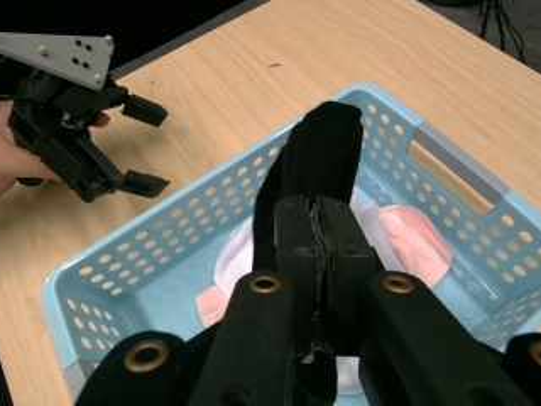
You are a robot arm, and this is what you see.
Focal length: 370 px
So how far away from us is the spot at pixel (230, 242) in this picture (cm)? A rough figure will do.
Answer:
The spot at pixel (230, 242) sits about 32 cm away.
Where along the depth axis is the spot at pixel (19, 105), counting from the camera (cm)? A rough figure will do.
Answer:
Its depth is about 28 cm.
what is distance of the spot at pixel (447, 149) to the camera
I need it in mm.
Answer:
The depth is 268 mm.
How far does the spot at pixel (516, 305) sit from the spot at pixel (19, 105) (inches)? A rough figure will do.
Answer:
roughly 15 in
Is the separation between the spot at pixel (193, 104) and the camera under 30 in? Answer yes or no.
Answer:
yes
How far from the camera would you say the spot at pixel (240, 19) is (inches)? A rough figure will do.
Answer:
19 in or so.
